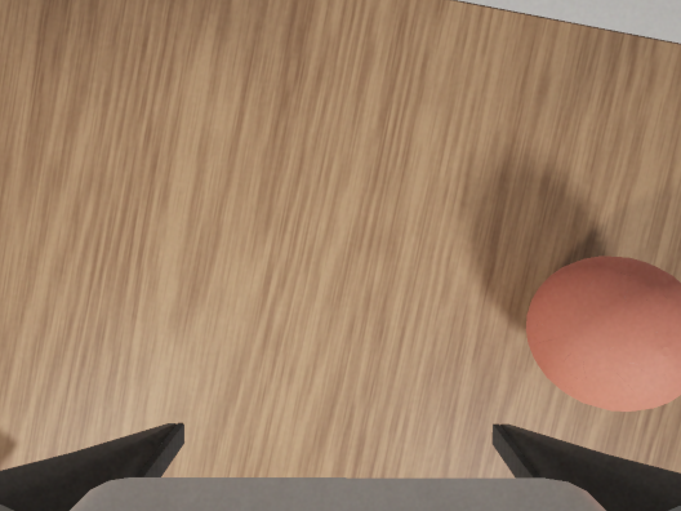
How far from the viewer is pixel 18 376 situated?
0.244 meters

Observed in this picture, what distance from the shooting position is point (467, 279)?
0.236 meters

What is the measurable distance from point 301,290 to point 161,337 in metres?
0.085

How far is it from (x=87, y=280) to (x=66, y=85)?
11.1 centimetres

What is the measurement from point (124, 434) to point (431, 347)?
18.6cm

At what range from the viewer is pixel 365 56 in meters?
0.232

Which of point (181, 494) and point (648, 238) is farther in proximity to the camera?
point (648, 238)

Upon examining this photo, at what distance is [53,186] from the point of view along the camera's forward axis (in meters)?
0.239

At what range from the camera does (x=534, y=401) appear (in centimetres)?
23.8

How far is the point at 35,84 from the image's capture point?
0.237 metres

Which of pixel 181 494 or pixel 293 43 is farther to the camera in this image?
pixel 293 43

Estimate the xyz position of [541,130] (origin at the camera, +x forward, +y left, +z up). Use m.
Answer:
(0.232, -0.110, 0.068)

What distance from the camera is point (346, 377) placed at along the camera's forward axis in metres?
0.240

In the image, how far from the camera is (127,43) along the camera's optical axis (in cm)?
23.5

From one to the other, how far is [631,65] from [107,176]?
0.969ft

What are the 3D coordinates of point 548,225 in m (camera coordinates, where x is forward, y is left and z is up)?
(0.234, -0.115, 0.017)
